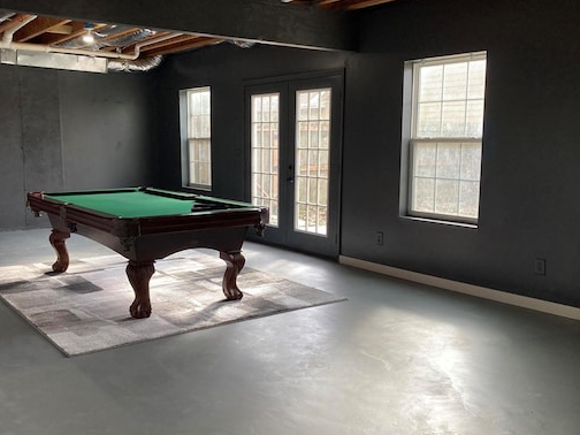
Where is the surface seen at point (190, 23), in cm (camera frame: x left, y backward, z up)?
(79, -475, 154)

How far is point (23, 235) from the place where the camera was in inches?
316

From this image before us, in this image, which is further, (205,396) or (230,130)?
(230,130)

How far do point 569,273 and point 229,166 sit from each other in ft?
15.2

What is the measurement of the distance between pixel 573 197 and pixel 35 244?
6.04 meters

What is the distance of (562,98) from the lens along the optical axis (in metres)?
4.52

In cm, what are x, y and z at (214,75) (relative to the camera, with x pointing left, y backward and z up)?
(102, -809, 192)

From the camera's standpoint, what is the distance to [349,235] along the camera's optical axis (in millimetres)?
6393

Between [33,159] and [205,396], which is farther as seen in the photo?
[33,159]

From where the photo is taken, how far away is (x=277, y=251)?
7081 mm

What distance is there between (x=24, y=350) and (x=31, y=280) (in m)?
1.89

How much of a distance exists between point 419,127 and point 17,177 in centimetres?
577

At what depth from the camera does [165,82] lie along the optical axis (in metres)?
9.20

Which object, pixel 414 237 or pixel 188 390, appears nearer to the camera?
pixel 188 390

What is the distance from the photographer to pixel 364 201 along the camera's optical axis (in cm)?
619

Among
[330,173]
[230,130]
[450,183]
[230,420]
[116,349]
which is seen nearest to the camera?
[230,420]

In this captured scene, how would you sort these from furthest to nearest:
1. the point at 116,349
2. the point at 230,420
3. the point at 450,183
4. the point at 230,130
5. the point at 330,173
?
the point at 230,130 → the point at 330,173 → the point at 450,183 → the point at 116,349 → the point at 230,420

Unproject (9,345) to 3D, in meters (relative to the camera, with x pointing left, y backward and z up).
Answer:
(1.83, -3.81, -0.84)

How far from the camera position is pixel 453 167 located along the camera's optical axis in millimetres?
5393

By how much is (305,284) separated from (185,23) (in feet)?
8.10

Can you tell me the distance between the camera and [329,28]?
18.9 feet

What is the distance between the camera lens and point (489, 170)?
5007 millimetres

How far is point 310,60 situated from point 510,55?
2.43 meters
